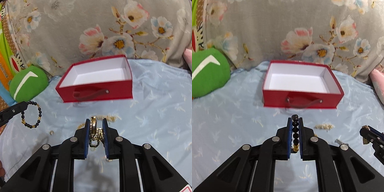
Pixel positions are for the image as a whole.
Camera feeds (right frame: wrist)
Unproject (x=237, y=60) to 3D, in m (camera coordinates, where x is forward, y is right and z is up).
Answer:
(0.547, -0.336, 0.228)

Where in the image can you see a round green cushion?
(204, 73)

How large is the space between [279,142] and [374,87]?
0.873 m

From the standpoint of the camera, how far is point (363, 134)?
0.456ft

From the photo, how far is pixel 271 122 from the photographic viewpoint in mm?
335

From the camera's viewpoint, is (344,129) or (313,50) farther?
(313,50)

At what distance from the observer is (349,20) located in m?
0.354

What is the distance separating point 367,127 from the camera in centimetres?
14.6

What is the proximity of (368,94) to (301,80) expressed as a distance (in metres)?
0.518

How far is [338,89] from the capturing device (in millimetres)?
394

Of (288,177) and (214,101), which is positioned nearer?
(288,177)

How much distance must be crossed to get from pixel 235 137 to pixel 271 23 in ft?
1.770

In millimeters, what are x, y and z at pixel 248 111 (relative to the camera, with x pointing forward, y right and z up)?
(359, -157, -63)

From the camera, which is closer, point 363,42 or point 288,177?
point 288,177

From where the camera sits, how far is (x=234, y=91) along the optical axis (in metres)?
0.438

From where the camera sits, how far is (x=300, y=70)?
0.546 m

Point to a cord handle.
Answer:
(310,104)

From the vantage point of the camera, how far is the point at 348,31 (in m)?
0.414

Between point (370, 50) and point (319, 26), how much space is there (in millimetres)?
455

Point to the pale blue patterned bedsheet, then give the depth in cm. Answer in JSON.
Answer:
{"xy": [216, 126], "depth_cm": 27.7}
